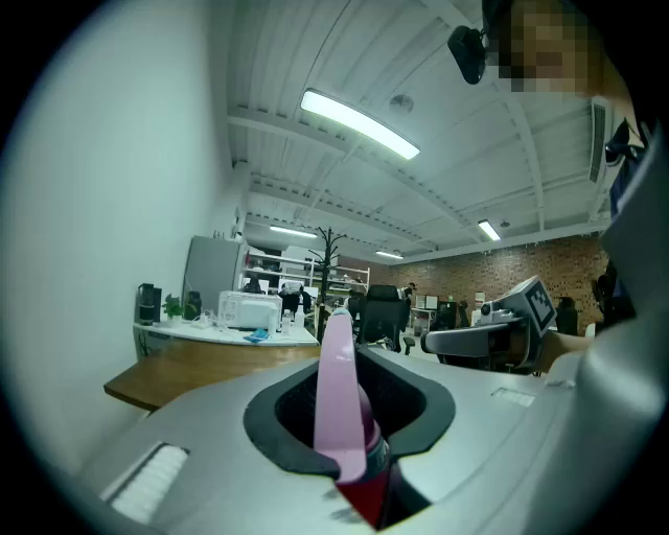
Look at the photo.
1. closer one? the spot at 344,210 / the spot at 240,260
spot at 240,260
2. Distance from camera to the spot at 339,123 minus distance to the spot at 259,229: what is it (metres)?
-2.29
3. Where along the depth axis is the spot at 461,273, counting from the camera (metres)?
3.44
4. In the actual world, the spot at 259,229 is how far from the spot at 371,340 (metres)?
3.51
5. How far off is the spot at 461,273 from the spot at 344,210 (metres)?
3.34
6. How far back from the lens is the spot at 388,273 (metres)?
5.04
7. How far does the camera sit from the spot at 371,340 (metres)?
1.48
